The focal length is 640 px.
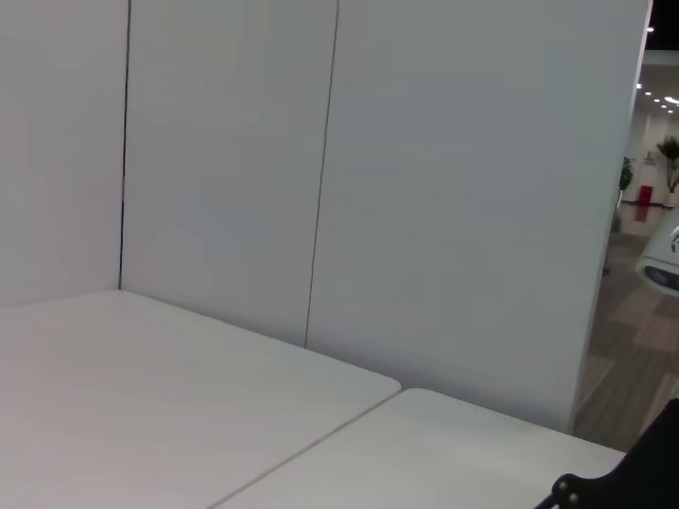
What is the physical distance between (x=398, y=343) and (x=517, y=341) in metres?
0.165

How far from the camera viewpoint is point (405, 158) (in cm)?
85.6

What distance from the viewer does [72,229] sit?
3.463ft

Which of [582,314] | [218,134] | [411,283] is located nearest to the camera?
[582,314]

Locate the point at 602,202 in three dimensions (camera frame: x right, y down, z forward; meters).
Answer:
(0.308, -0.065, 0.745)

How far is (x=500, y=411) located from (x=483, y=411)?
0.161ft

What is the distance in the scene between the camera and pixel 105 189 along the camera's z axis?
3.575ft

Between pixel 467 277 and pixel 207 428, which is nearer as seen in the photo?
pixel 207 428

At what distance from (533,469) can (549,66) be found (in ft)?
1.473

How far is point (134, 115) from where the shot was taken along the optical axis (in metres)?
1.082

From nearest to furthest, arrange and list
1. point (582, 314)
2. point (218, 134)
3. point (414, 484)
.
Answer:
point (414, 484) < point (582, 314) < point (218, 134)

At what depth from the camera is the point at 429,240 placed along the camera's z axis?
0.856 metres

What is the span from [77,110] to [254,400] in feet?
1.826

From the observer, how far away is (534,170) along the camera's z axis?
777 mm

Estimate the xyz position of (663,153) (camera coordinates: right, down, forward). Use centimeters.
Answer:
(161.8, -51.6, 319.3)

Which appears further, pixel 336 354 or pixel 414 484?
pixel 336 354

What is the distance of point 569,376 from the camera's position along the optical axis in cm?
79.4

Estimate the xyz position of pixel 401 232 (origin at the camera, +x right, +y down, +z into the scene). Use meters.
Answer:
(0.094, -0.035, 0.875)

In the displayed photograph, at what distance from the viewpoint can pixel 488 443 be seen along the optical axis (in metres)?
0.726

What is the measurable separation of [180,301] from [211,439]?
46.2 cm

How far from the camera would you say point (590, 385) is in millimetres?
3002

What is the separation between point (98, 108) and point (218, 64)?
217 mm

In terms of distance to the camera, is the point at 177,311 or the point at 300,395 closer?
the point at 300,395
